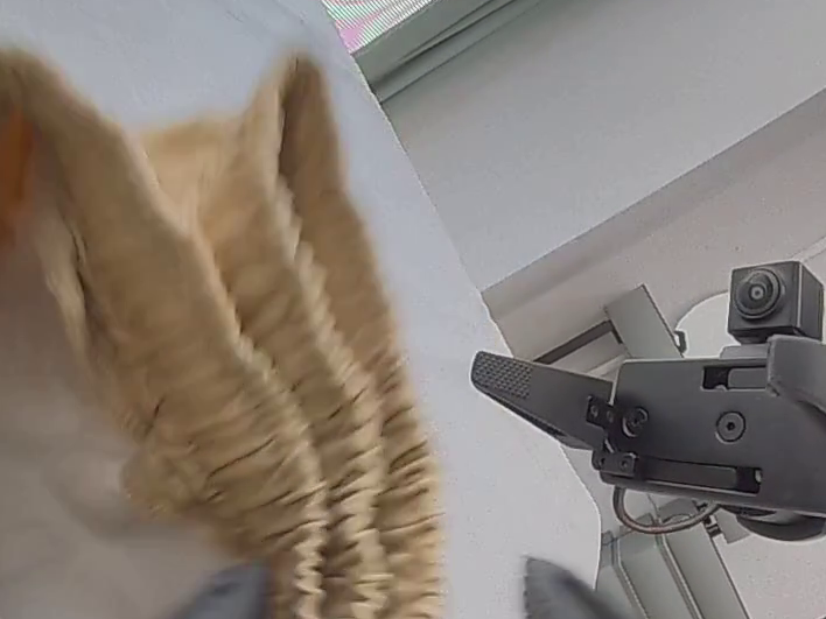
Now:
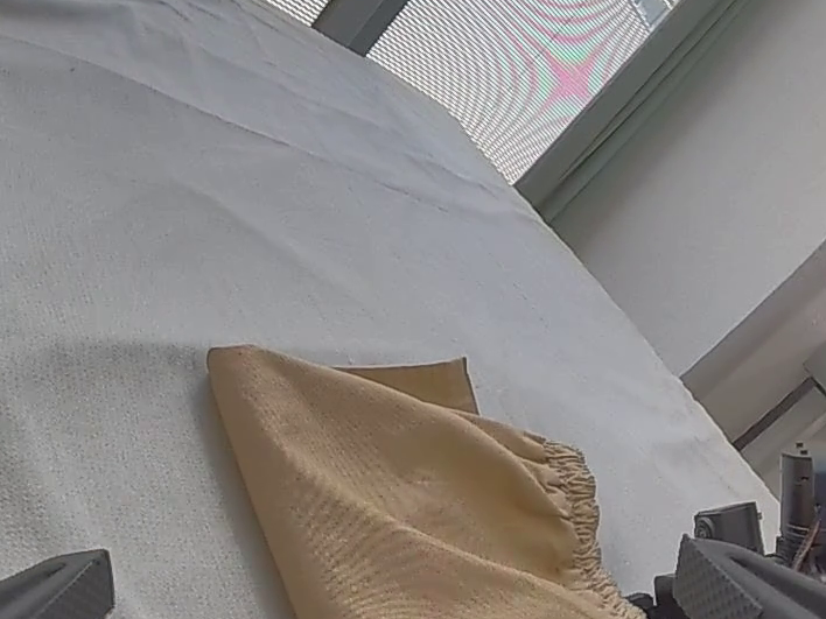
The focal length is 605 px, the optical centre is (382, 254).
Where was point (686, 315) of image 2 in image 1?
[495, 232]
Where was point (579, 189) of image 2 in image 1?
[413, 79]
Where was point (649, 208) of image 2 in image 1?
[481, 116]
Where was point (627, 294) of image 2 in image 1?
[437, 200]
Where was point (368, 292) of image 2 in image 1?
[26, 44]
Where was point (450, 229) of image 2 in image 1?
[227, 39]
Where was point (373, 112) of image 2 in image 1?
out of view
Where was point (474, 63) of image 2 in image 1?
out of view
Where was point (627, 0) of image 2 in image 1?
out of view
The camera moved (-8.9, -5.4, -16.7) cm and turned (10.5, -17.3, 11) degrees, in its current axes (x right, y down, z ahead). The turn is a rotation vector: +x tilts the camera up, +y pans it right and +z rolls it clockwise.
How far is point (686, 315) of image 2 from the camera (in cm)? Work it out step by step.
In image 1: (495, 232)
Lens distortion: too large to triangulate
Depth ≈ 187.1 cm
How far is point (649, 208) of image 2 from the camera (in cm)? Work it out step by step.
In image 1: (481, 116)
Lens distortion: too large to triangulate
Depth ≈ 198.4 cm
